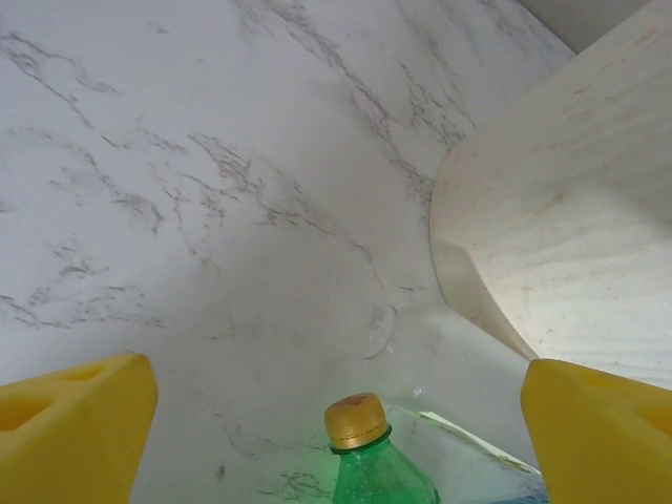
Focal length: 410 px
Need depth of the surface at column 630, row 29 from the camera.

20.1 cm

Which one's nearer, the surface at column 343, row 26 or the surface at column 412, row 356?

the surface at column 412, row 356

What's the z-distance of the green bottle located at column 374, row 473 from the camera?

19.4 cm

The surface at column 148, row 397 is less than 23 cm from camera, true?

yes

distance camera the surface at column 624, row 245

17.9 cm

What's the distance to the surface at column 59, row 333 from the camera position?

18.3 cm

